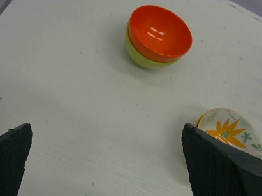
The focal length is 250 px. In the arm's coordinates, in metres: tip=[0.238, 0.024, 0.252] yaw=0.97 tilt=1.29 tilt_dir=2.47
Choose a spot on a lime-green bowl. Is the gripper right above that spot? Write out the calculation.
Lime-green bowl: at (141, 59)
Where the gripper would land: (68, 185)
Gap right in the image: about 0.101 m
Gap up in the image: about 0.198 m
Image right, in the arm's axes = (cos(yaw), sin(yaw)) = (cos(0.97), sin(0.97)) = (0.565, 0.825)
Image up, in the arm's axes = (-sin(yaw), cos(yaw)) = (-0.825, 0.565)
Move = gap right * image right + gap up * image up = 0.101 * (0.565, 0.825) + 0.198 * (-0.825, 0.565) = (-0.106, 0.195) m
Target = tip + move = (0.238, 0.024) + (-0.106, 0.195) = (0.132, 0.219) m
Length of the move = sqrt((-0.106)^2 + 0.195^2) = 0.222 m
Lined up (within 0.02 m)? 0.222 >= 0.02, so no
